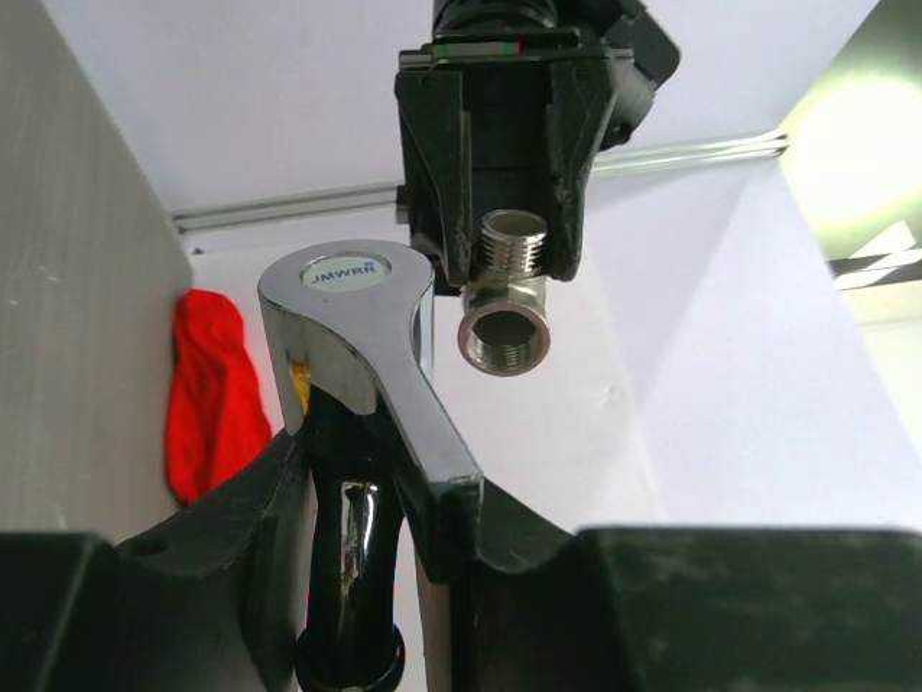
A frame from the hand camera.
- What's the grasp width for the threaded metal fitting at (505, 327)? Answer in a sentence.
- The real-world width of the threaded metal fitting at (505, 327) is close to 0.9 in.
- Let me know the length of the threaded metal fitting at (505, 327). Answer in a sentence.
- End to end, the threaded metal fitting at (505, 327) spans about 1.9 in.
